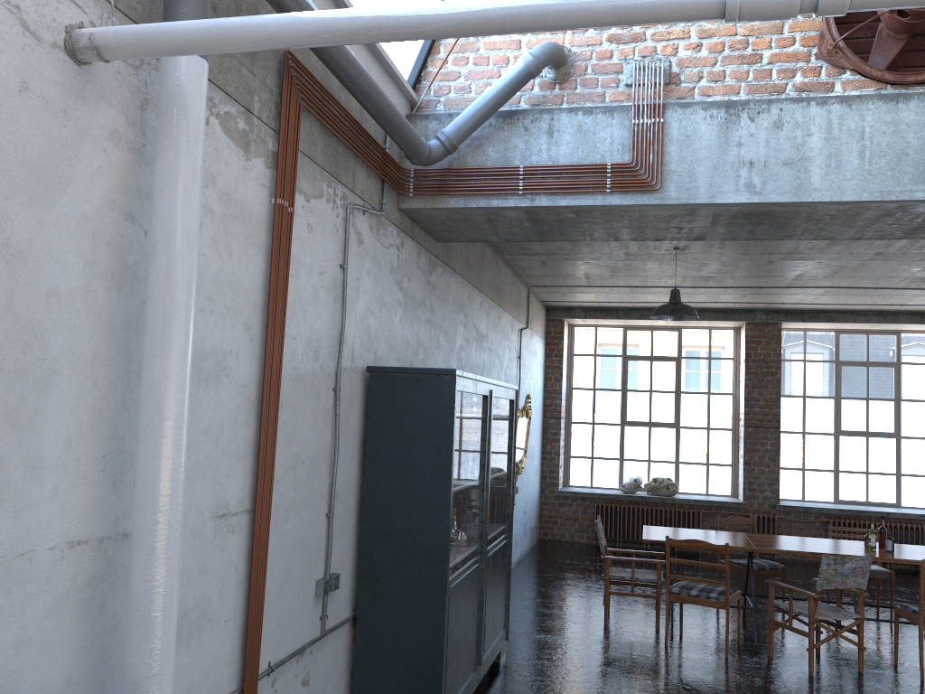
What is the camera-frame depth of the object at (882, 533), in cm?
778.8
